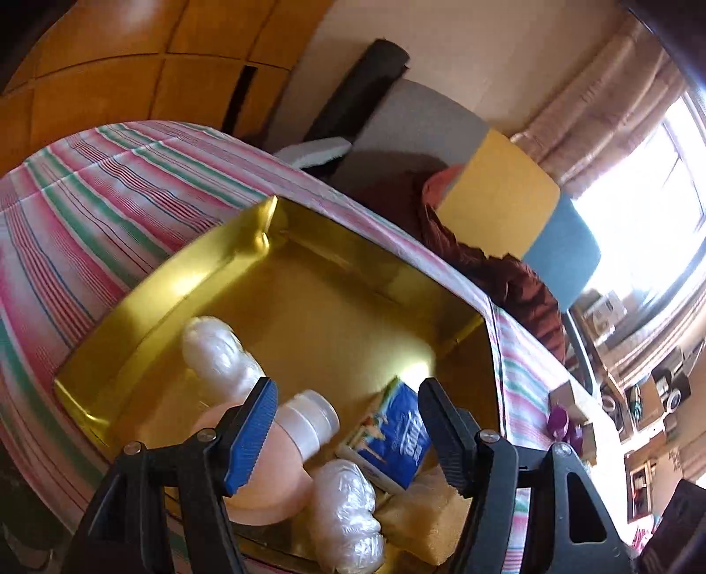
How far back from the lens is the gold tin near [212, 264] in millimetres?
Answer: It's 213 mm away.
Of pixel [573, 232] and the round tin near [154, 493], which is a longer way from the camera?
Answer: I don't see any round tin in this image.
